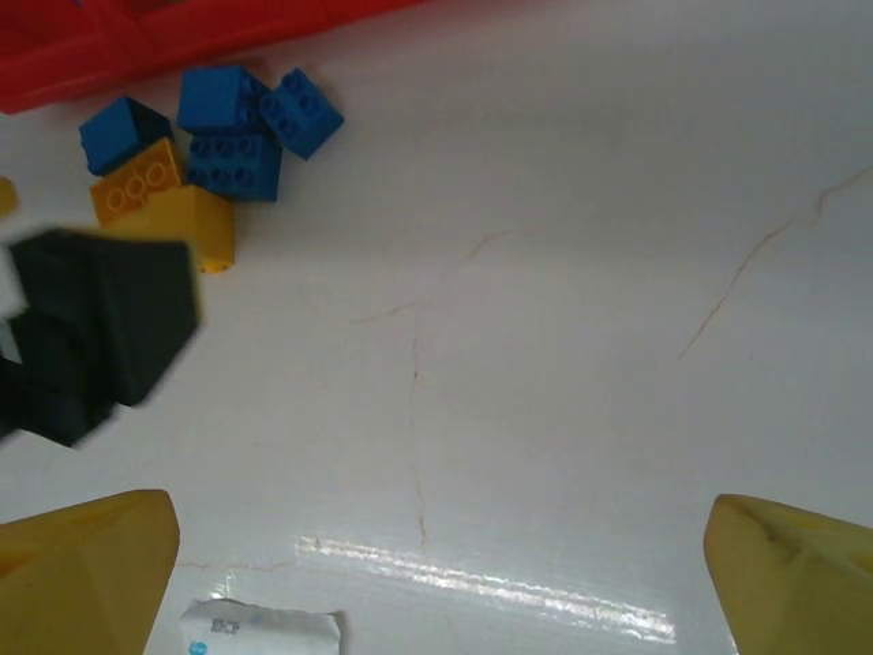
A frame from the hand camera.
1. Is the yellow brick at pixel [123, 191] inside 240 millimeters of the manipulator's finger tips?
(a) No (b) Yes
(a) No
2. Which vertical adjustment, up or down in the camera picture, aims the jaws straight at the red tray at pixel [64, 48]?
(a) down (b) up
(b) up
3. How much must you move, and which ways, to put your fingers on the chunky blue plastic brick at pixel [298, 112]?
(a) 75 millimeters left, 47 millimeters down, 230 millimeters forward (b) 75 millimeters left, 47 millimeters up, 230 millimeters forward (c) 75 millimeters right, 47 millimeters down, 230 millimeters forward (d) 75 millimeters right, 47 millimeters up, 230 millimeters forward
(b) 75 millimeters left, 47 millimeters up, 230 millimeters forward
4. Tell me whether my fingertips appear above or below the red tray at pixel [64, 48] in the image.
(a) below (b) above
(a) below
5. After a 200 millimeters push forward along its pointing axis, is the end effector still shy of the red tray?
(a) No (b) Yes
(b) Yes
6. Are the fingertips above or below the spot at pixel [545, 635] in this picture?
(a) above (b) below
(a) above
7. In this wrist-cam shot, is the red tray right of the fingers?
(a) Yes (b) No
(b) No
